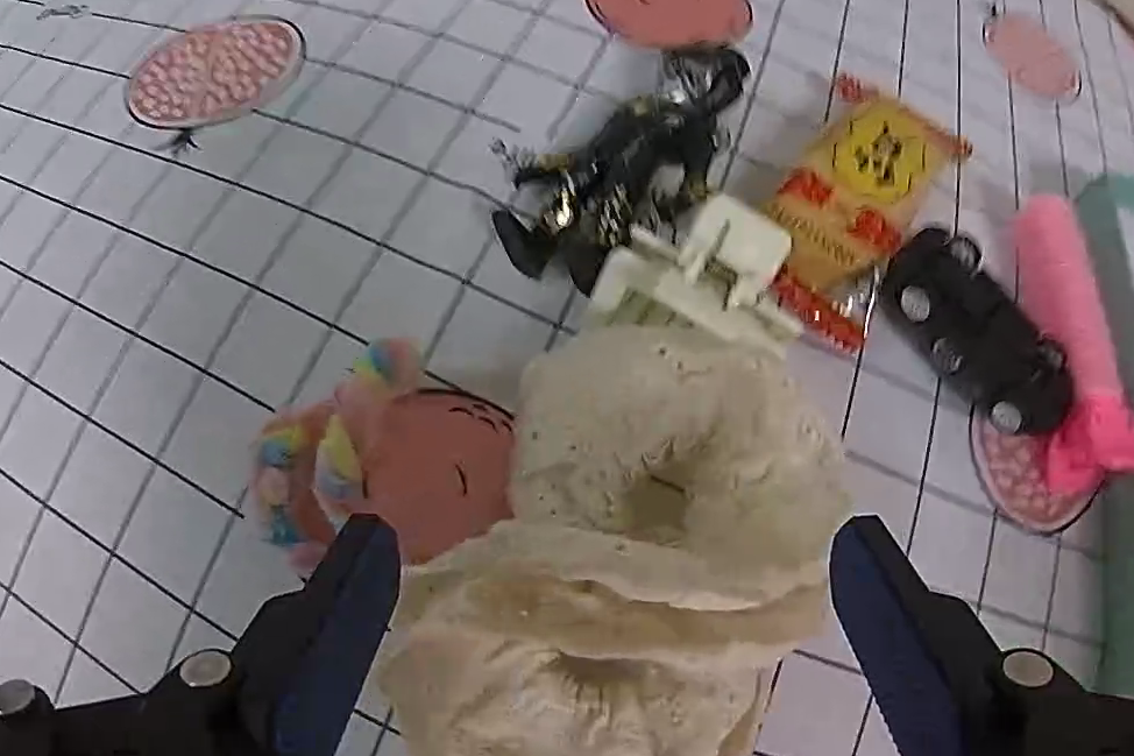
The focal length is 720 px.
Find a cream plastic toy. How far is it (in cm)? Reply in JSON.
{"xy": [707, 282], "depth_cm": 16.5}
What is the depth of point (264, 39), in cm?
23.5
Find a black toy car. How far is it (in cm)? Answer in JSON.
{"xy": [959, 319], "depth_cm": 19.5}
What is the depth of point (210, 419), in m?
0.175
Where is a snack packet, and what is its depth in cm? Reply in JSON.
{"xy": [849, 204], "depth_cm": 20.2}
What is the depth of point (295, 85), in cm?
22.6
